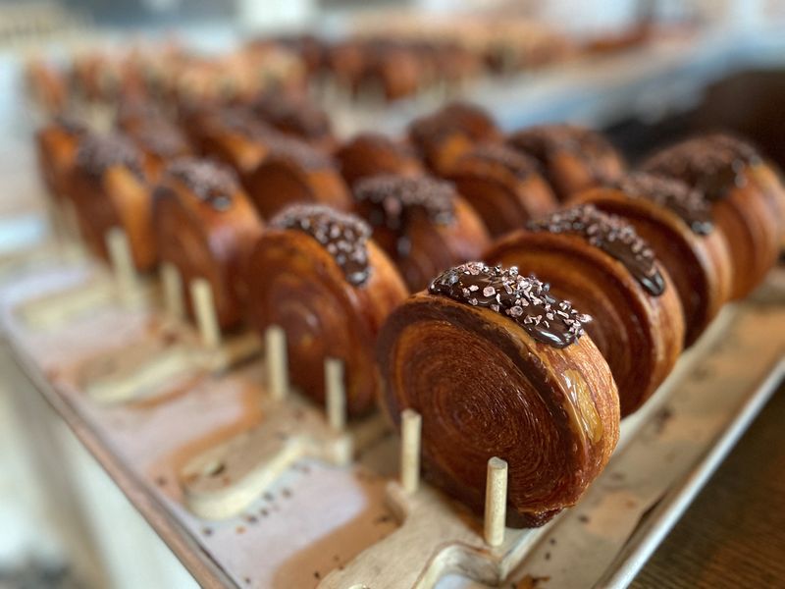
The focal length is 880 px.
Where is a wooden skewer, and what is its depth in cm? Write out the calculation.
Pixel: (496, 501)
Edge pixels: (494, 545), (497, 457)
Span in pixels = sqrt((497 - 494)^2 + (545 - 457)^2) = 88 px
True span: about 3.7 cm
Depth = focal length * true span / span in pixels = 880 * 3.7 / 88 = 37.0 cm
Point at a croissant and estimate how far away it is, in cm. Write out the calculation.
Pixel: (500, 388)
Edge pixels: (424, 292), (581, 494)
Span in pixels = sqrt((581 - 424)^2 + (494 - 292)^2) = 256 px
True span: about 10.4 cm
Depth = focal length * true span / span in pixels = 880 * 10.4 / 256 = 35.8 cm
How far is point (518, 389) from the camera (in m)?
0.35
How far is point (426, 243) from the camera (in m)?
0.48
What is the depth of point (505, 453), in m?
0.37
